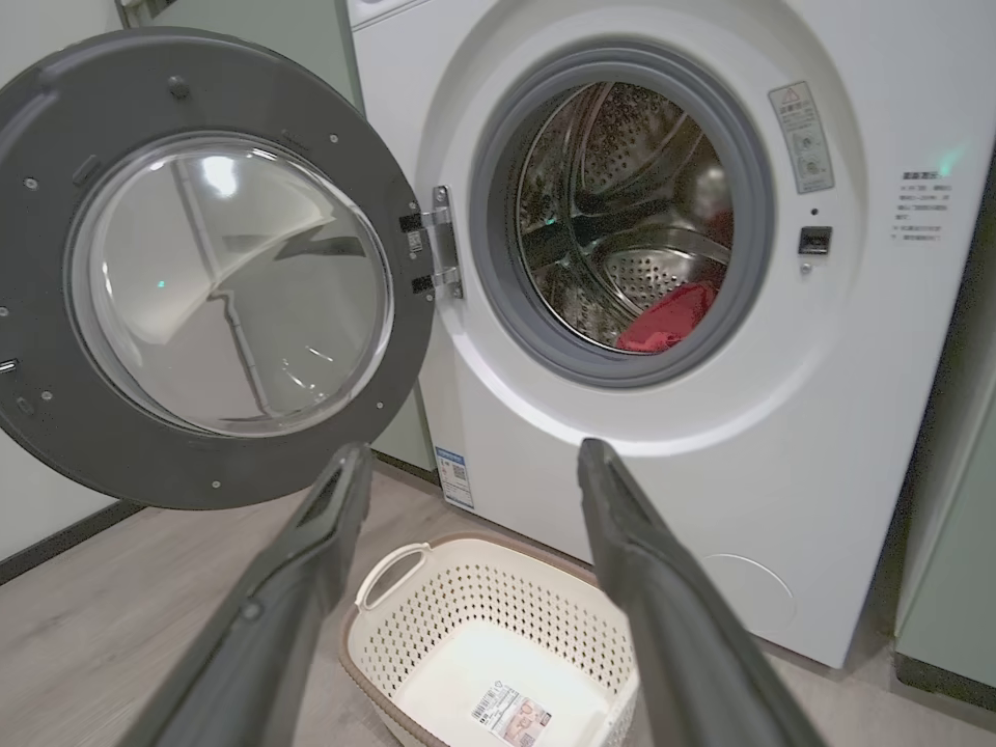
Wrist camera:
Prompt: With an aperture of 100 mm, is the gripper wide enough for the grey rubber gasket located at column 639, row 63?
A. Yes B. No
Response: B

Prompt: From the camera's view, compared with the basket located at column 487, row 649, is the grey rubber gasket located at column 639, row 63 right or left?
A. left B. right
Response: B

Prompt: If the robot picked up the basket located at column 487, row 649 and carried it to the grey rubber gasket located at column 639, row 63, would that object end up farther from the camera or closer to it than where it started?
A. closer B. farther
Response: A

